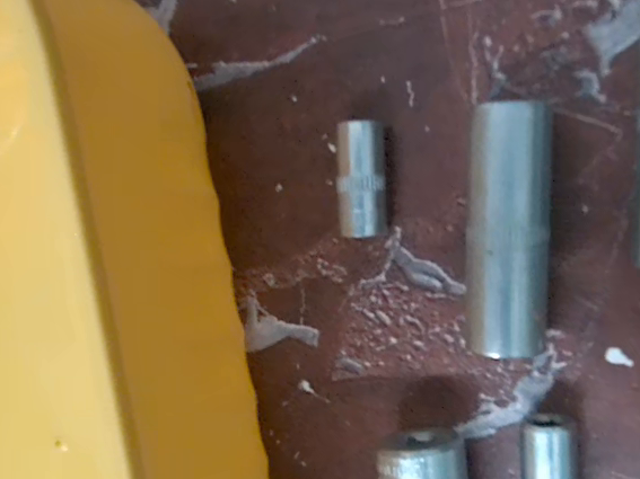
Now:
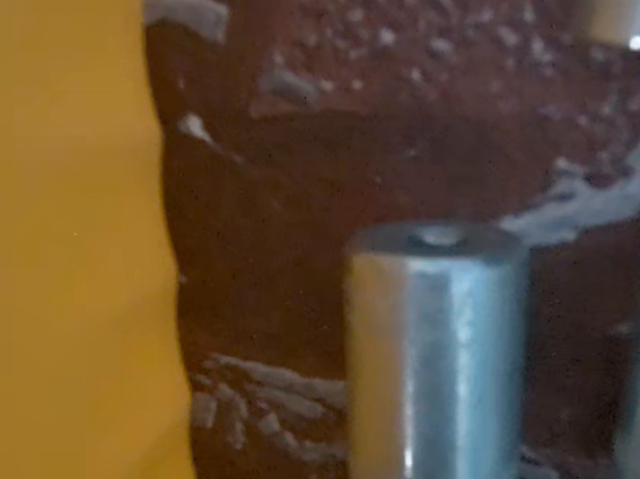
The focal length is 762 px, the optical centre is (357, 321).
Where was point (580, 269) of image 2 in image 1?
[500, 448]
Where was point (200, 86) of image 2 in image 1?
[307, 367]
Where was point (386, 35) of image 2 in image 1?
[392, 339]
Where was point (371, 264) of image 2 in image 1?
[384, 455]
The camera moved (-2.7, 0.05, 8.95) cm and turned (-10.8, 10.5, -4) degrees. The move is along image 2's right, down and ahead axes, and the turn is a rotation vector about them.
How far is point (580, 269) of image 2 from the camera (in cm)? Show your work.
Match in image 1: (500, 448)
Lens distortion: small, but non-square pixels can throw off triangulation
Depth by eye ≈ 9.0 cm
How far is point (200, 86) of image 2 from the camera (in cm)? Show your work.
Match in image 1: (307, 367)
Lens distortion: small, but non-square pixels can throw off triangulation
Depth by eye ≈ 9.6 cm
